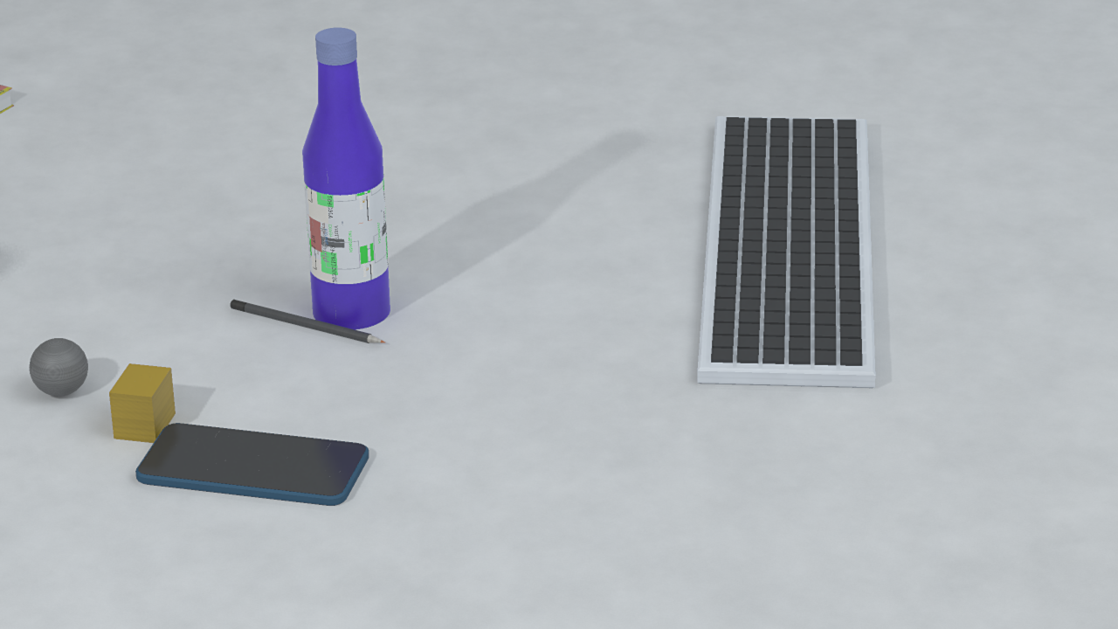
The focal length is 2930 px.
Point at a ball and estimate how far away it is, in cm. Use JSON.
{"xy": [58, 367], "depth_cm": 212.8}
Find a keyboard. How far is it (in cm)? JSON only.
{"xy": [789, 255], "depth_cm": 229.9}
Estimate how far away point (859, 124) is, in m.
2.504
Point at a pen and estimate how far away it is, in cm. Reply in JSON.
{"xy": [304, 321], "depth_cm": 223.5}
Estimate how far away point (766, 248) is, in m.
2.303
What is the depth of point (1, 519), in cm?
201.1
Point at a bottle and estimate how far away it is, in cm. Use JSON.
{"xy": [344, 194], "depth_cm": 217.8}
